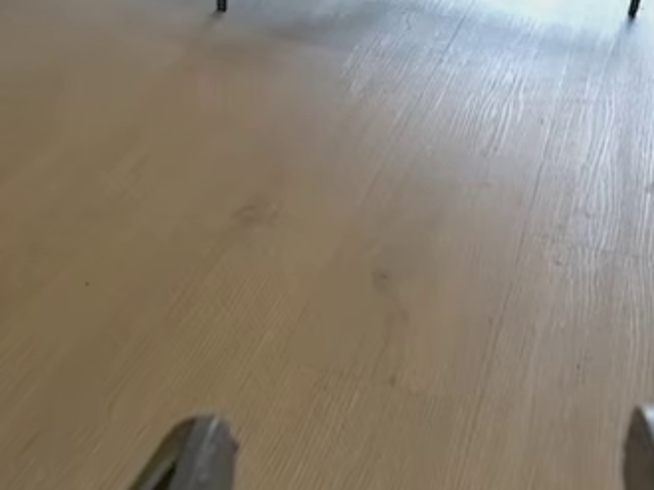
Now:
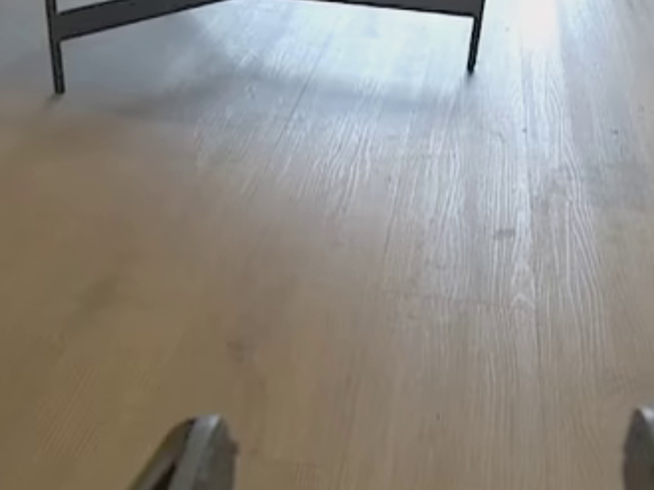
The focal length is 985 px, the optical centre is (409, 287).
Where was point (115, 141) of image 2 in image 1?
[271, 62]
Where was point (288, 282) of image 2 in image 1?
[433, 215]
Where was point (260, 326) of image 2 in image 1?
[404, 256]
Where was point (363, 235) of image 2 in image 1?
[511, 174]
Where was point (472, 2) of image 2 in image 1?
out of view
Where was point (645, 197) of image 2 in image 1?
out of view
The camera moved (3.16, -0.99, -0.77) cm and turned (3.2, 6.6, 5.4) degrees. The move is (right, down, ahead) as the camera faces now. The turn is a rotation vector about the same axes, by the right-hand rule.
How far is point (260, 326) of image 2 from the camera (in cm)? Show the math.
In image 1: (404, 256)
Lens distortion: small
With the camera's turn undone = (404, 256) rotated by (-3.2, -6.6, -5.4) degrees = (290, 317)
Parallax in x = 290 - 260 = 30 px
Pixels from centre = 290 - 409 = -119 px
Depth = (focal length * move right - pixels from centre * move ahead) / parallax = (985 * 3.16 - (-119) * (-0.77)) / 30 = (3112.6 - 91.63) / 30 = 3020.97 / 30 = 100.7 cm
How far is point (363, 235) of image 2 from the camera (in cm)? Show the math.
In image 1: (511, 174)
Lens distortion: small
With the camera's turn undone = (511, 174) rotated by (-3.2, -6.6, -5.4) degrees = (389, 226)
Parallax in x = 389 - 363 = 26 px
Pixels from centre = 389 - 409 = -20 px
Depth = (focal length * move right - pixels from centre * move ahead) / parallax = (985 * 3.16 - (-20) * (-0.77)) / 26 = (3112.6 - 15.4) / 26 = 3097.2 / 26 = 119.1 cm
